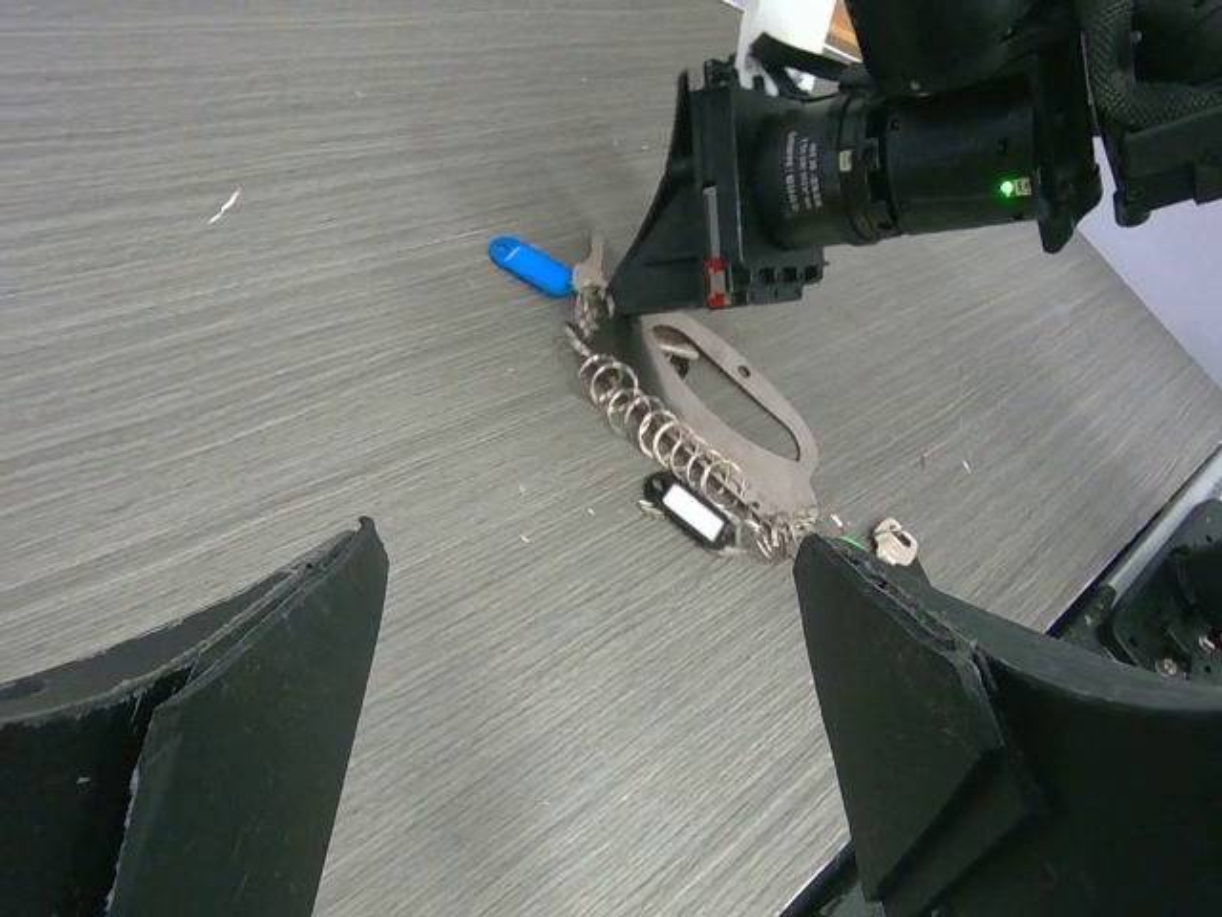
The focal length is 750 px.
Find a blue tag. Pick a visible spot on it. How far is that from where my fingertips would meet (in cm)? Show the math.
Where the fingertips would meet: at (595, 554), depth ~ 14.9 cm
Blue tag: at (510, 253), depth ~ 37.6 cm
Forward = object depth - fingertip depth = 37.6 - 14.9 = 22.7 cm
Right of the fingertips ~ -4.8 cm
Down from the fingertips ~ -12.3 cm
Straight-line distance = sqrt(forward**2 + right**2 + down**2) = sqrt(22.7**2 + (-4.8)**2 + (-12.3)**2) = 26.3 cm
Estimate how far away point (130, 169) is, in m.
0.324
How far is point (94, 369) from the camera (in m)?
0.278
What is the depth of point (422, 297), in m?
0.352
